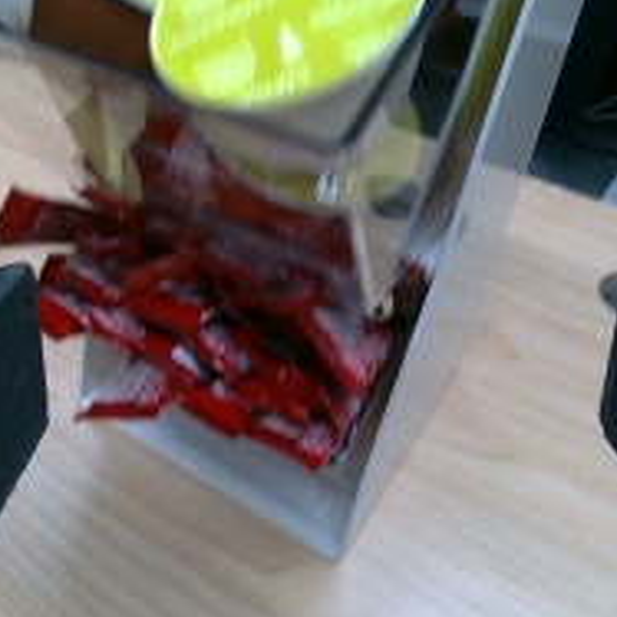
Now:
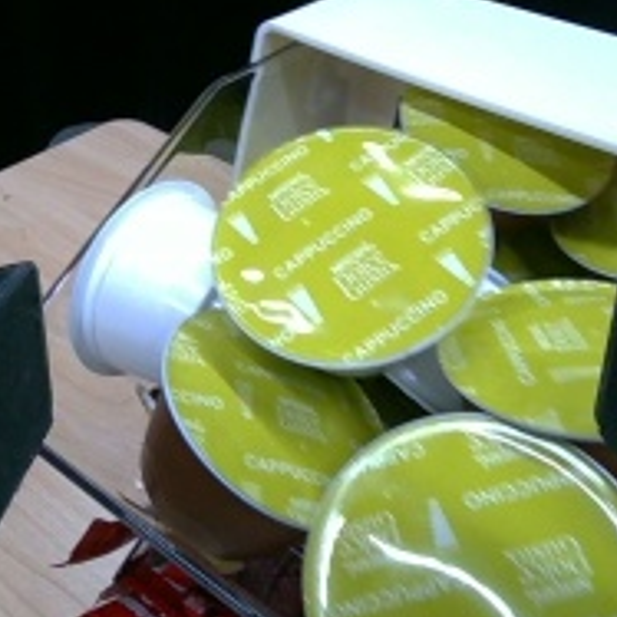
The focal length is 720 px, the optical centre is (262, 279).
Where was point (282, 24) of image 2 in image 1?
out of view
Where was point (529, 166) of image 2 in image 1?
out of view
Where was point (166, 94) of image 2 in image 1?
hidden
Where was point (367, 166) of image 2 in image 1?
out of view
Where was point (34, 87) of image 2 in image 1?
out of view
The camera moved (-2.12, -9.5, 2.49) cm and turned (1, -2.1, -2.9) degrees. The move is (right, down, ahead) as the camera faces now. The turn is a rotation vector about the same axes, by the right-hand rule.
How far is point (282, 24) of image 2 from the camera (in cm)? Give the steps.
Same point in image 1: out of view, so can't triangulate
Estimated depth ≈ 18.2 cm
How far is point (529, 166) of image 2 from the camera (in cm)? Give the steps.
Same point in image 1: out of view, so can't triangulate
Estimated depth ≈ 16.5 cm
